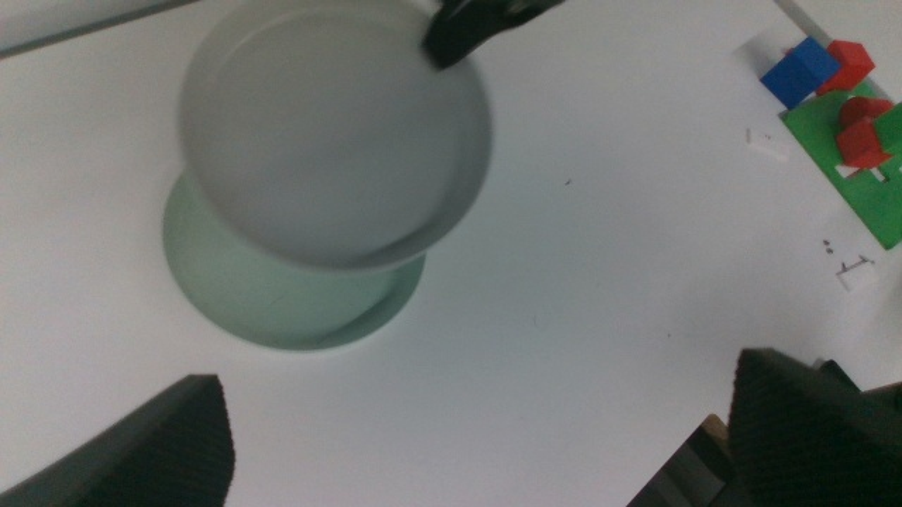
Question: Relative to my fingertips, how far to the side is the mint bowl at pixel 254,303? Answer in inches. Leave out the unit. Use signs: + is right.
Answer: -5.6

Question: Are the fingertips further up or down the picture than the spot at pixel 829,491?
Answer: up

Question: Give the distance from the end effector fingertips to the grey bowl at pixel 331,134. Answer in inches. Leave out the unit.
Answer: 11.9

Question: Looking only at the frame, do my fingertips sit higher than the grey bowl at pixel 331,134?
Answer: no

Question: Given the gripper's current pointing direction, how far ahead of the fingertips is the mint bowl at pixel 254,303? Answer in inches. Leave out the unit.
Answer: 12.1

